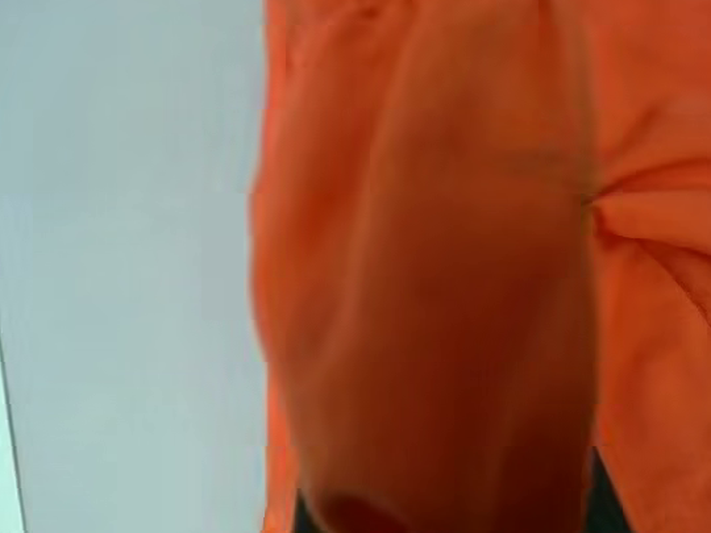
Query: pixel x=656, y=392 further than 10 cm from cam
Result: Yes.
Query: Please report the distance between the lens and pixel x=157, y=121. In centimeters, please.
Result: 28.6 cm.
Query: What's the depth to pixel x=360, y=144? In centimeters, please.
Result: 13.6 cm.
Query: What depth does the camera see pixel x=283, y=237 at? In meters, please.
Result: 0.135 m.
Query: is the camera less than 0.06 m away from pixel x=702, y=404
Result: No.
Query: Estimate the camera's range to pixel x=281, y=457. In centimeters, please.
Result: 20.3 cm.
